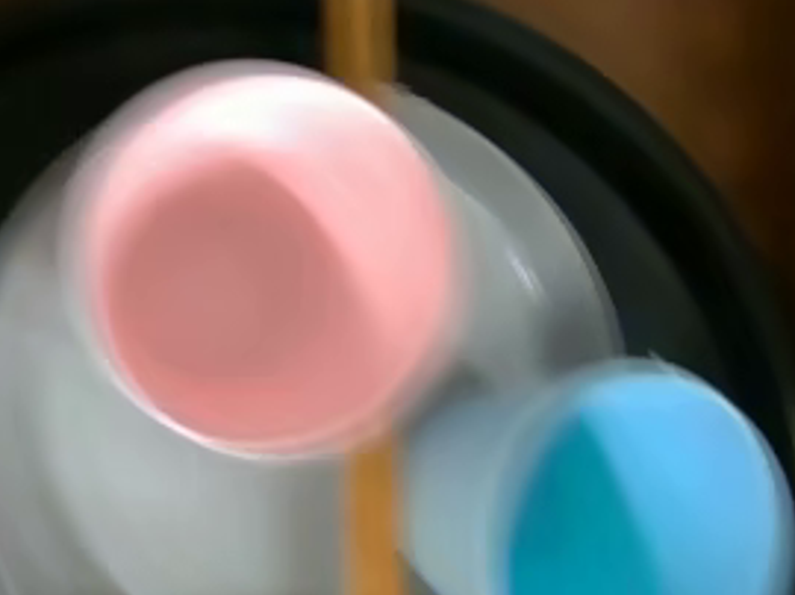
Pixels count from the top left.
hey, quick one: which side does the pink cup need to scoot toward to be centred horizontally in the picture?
Right
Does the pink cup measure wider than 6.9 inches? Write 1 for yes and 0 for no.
0
